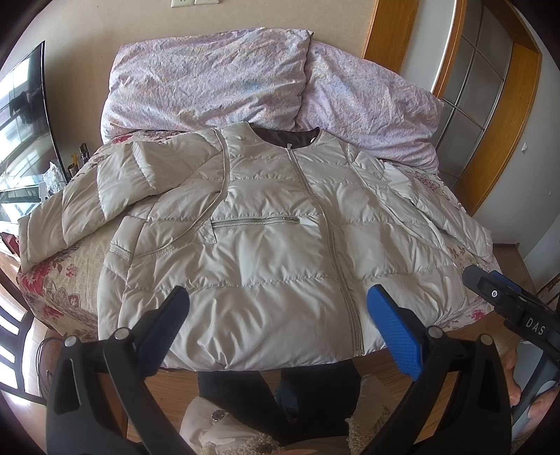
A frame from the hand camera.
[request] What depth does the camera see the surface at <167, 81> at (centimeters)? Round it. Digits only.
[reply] 46
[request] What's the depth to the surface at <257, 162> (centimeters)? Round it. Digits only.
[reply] 40
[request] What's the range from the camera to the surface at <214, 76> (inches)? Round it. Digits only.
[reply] 19
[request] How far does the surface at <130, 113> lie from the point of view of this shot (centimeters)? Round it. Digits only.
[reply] 45
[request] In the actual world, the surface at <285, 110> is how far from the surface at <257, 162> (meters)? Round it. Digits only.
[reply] 0.24
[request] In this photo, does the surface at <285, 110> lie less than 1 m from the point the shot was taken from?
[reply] yep
